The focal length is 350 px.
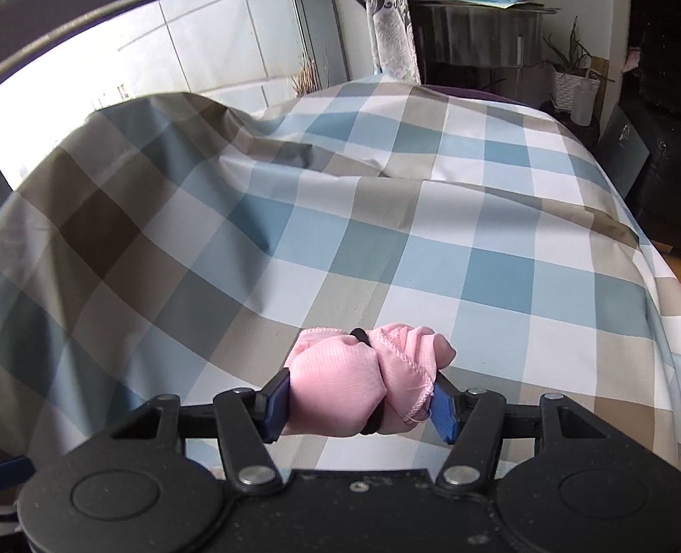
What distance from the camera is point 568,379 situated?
209mm

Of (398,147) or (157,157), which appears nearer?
(157,157)

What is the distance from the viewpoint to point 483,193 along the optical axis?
12.19 inches

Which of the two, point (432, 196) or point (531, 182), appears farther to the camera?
point (531, 182)

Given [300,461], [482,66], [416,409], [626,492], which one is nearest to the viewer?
[626,492]

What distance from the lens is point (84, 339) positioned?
0.22 metres

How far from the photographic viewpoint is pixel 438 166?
397mm

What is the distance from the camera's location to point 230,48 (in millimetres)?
1126

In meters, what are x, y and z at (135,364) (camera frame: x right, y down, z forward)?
(-0.171, 0.071, 0.247)

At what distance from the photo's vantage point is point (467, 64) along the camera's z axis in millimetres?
603

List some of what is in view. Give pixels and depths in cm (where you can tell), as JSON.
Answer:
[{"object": "white woven basket", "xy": [570, 82], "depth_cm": 64.0}, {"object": "dark cabinet", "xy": [671, 164]}, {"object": "black band", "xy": [374, 420]}]

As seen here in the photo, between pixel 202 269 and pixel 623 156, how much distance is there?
0.97 metres

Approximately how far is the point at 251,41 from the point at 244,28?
65mm

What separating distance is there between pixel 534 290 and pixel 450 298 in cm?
7.5

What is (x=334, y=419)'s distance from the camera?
11.3 cm

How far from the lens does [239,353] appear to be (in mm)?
282

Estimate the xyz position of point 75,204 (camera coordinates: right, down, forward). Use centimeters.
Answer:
(-23.1, -6.4, 23.4)

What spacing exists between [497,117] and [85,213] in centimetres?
53.7
